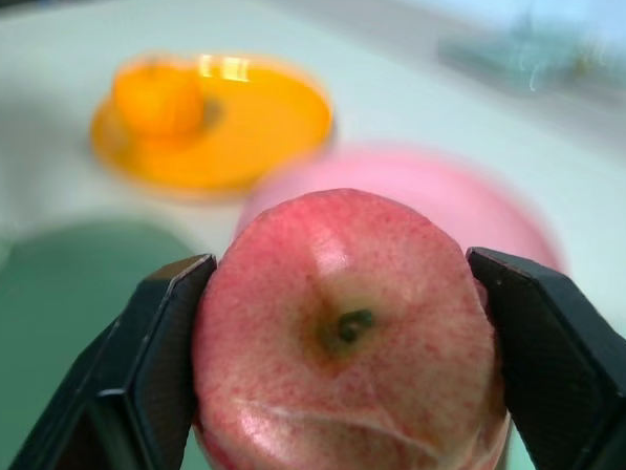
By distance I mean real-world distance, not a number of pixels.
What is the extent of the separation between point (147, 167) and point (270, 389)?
28.5cm

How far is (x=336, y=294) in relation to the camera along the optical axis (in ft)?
0.259

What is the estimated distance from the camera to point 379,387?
0.066 metres

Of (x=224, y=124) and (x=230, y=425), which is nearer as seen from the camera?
(x=230, y=425)

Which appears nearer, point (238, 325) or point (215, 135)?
point (238, 325)

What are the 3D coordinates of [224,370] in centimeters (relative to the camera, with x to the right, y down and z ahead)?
(-1.5, 2.3, 6.8)

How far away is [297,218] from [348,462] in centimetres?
4.5

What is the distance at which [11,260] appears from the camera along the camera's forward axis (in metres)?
0.247

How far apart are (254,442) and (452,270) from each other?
47 mm

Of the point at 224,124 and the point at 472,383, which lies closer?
the point at 472,383

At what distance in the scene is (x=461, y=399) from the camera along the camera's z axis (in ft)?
0.216

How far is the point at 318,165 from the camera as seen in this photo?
0.309 meters

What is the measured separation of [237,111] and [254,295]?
331 mm

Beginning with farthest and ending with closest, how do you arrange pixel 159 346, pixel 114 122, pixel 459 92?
pixel 459 92 → pixel 114 122 → pixel 159 346

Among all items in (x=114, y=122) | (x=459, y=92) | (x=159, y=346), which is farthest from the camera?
(x=459, y=92)

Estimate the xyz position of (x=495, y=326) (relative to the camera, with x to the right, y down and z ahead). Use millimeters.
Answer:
(36, 18, 82)

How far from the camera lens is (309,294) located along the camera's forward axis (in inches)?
3.05

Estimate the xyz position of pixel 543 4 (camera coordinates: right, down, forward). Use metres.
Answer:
(0.275, -0.275, 0.499)

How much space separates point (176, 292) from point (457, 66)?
1.588 ft

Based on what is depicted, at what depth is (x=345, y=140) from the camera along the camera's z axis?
0.356 m

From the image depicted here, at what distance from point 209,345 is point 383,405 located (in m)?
0.031

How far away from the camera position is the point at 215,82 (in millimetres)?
399

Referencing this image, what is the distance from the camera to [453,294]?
0.076 meters
